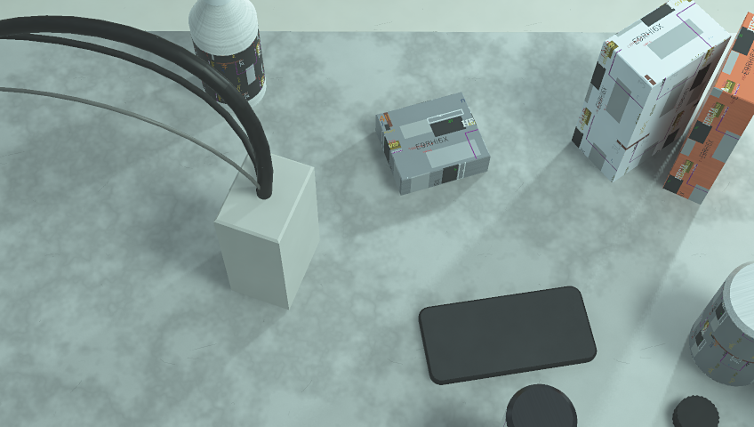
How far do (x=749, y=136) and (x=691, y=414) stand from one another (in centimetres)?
31.1

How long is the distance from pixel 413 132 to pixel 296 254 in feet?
0.609

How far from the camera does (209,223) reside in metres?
0.996

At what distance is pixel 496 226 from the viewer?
3.276ft

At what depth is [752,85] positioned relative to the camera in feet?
2.864

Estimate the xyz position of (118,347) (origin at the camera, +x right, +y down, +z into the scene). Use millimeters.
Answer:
(-231, 120, 935)

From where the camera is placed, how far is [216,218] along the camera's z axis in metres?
0.844

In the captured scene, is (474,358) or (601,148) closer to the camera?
(474,358)

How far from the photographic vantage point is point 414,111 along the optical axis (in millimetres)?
1024

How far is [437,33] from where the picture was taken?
3.634 feet

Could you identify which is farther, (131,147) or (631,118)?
(131,147)

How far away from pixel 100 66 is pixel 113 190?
0.151m

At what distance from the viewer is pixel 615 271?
977mm

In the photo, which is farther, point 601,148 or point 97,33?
point 601,148

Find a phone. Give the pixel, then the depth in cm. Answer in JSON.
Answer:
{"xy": [506, 334], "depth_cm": 93.7}

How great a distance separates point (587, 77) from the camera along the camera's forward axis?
42.63 inches

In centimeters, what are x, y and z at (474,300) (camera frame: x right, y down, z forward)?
(8.9, 7.9, 95.4)

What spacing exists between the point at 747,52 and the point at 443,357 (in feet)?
1.213
